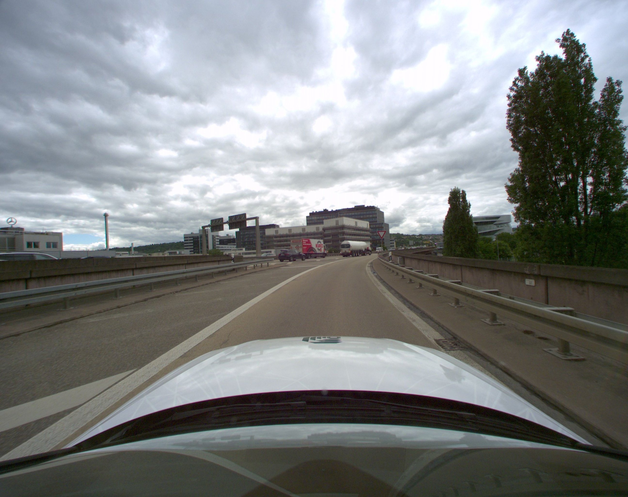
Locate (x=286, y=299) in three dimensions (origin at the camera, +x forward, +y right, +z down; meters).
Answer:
(7.32, -0.99, 1.59)

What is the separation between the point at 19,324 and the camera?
4784 mm

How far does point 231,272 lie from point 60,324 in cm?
1047

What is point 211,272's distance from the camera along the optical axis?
491 inches

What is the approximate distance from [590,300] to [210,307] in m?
7.71

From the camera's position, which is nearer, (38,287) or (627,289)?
(627,289)

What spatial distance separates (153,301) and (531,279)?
9.73 m

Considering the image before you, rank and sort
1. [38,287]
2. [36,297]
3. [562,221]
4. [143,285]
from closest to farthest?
[36,297], [38,287], [143,285], [562,221]

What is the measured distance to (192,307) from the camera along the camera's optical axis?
6499 mm

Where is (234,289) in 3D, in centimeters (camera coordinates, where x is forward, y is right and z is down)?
(928, -332, 166)

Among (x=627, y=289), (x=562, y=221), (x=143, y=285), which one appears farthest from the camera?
(x=562, y=221)

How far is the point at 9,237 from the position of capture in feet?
179

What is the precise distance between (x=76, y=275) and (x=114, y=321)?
334 cm

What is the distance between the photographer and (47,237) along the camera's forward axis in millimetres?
58913

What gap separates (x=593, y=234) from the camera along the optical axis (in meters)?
13.7

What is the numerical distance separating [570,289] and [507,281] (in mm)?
1454

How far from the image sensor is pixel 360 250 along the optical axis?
53.4 metres

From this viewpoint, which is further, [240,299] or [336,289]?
[336,289]

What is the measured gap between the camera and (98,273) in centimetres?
770

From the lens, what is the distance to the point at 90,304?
259 inches

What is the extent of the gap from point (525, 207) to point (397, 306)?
15674 millimetres

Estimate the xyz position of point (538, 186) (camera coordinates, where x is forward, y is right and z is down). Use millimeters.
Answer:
(15362, 14400, -3886)

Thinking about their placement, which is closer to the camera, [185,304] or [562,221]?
[185,304]
